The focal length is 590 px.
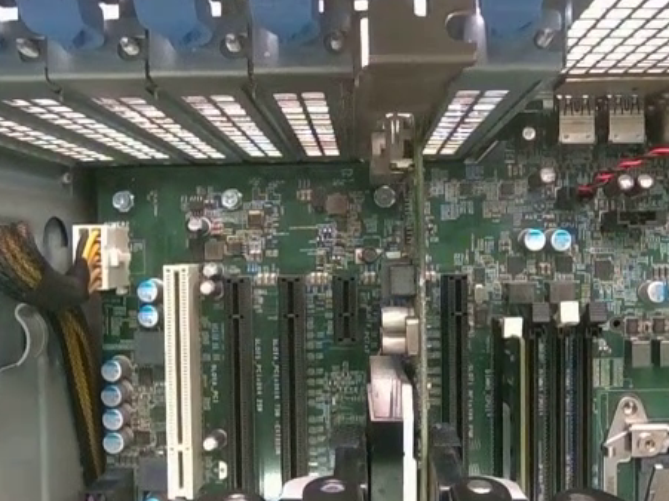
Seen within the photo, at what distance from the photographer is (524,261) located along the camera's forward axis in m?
0.22

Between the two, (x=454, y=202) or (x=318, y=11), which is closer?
(x=318, y=11)

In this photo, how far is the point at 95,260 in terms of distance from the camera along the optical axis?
0.657 ft

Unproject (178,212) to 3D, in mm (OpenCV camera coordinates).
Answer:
(-59, -14, 224)

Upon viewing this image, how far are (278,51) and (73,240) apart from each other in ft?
0.40

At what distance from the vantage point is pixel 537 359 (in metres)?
0.21

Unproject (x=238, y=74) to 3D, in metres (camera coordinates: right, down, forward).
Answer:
(-0.019, -0.035, 0.118)

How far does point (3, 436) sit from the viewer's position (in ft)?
0.59

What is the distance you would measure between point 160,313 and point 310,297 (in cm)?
5.6

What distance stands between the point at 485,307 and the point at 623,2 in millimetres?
118

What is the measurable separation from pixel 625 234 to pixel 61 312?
0.668 feet

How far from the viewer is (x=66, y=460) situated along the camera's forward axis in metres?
0.21

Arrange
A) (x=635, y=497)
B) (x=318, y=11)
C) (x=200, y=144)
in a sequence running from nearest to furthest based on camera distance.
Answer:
1. (x=318, y=11)
2. (x=200, y=144)
3. (x=635, y=497)

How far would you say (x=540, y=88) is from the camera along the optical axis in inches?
5.03

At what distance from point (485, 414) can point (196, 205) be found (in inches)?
5.31

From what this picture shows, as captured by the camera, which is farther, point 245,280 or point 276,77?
point 245,280

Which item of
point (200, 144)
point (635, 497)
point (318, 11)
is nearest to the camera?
point (318, 11)

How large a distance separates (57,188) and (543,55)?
171 millimetres

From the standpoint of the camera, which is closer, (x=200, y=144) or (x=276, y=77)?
(x=276, y=77)

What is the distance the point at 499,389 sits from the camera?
21.3cm

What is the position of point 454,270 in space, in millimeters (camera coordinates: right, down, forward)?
(46, 8, 219)

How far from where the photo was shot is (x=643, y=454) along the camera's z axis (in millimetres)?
209

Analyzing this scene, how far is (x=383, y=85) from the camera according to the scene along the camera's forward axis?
12.5 cm
